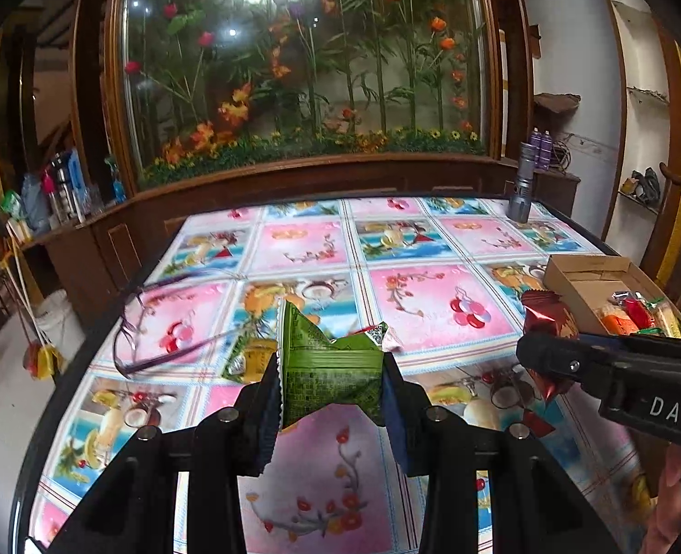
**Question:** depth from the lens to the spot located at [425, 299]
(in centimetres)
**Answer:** Around 27.7 cm

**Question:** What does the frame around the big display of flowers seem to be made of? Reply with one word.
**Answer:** Wood

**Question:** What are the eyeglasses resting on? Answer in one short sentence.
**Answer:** The eyeglasses are on the table with the patterned tablecloth.

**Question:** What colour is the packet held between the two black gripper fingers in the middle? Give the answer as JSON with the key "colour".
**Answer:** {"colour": "green"}

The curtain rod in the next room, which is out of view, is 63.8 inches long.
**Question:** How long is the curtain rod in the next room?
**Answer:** 63.8 inches

